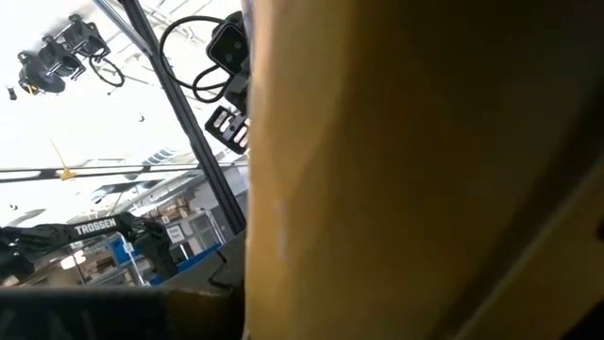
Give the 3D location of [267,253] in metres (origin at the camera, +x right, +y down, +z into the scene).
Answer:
(-0.007, 0.016, 0.061)

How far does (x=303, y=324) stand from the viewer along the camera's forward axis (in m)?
0.060

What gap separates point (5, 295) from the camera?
0.111 feet

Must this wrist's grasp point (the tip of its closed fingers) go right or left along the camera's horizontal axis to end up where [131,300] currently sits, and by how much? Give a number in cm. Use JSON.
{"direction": "left", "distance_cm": 3.0}

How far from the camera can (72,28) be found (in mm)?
2056

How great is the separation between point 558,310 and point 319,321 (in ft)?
0.126

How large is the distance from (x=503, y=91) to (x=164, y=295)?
5.3cm

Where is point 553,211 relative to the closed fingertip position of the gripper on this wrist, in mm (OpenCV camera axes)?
(28, -12, -63)

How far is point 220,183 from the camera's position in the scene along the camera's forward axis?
2.515 feet

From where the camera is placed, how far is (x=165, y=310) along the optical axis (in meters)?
0.034

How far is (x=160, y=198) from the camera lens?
375.1cm

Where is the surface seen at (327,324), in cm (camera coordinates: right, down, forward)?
(0.5, 3.0, 5.9)

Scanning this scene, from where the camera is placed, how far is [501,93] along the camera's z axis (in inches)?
1.75

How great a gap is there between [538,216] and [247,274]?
2.06 inches

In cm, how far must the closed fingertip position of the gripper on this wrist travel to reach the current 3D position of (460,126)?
6.9

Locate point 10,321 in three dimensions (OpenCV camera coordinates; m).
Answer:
(-0.033, 0.017, 0.034)

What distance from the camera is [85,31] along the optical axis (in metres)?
2.062

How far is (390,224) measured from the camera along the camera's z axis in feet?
0.176
